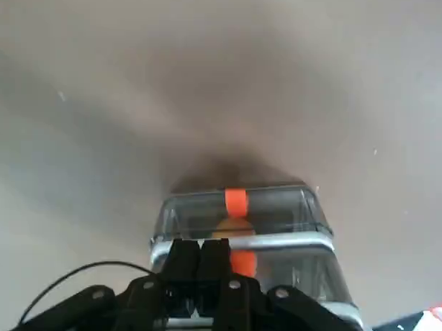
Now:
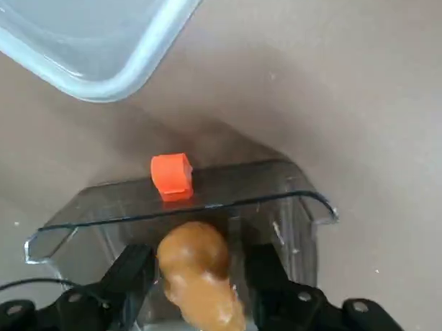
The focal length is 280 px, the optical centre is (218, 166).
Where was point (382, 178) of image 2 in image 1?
[397, 60]
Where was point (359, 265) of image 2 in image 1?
[363, 146]
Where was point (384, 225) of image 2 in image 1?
[391, 108]
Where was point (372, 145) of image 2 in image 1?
[394, 25]
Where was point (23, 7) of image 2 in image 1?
out of view
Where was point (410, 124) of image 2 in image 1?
[435, 1]
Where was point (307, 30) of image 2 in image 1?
out of view
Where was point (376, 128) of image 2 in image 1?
[402, 6]
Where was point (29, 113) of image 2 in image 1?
out of view
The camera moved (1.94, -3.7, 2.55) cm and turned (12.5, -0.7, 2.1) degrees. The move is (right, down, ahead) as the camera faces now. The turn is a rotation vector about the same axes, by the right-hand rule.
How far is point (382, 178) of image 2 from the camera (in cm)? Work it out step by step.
Match in image 1: (397, 60)
Lens distortion: small
With the camera's turn undone = (397, 60) rotated by (-12.5, 0.7, -2.1) degrees = (389, 119)
Parallax in y = 119 - 178 = -59 px
Pixels from centre = 119 - 166 = -47 px
Depth = (focal length × move down - pixels from centre × move ahead) / parallax = (280 × (-3.7) - (-47) × 2.55) / (-59) = (-1036 - (-119.85)) / (-59) = -916.15 / (-59) = 15.5 cm
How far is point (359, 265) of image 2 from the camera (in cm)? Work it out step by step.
Match in image 1: (363, 146)
Lens distortion: small
With the camera's turn undone = (363, 146) rotated by (-12.5, 0.7, -2.1) degrees = (369, 202)
Parallax in y = 202 - 265 = -63 px
Pixels from centre = 202 - 166 = 36 px
Depth = (focal length × move down - pixels from centre × move ahead) / parallax = (280 × (-3.7) - 36 × 2.55) / (-63) = (-1036 - 91.8) / (-63) = -1127.8 / (-63) = 17.9 cm
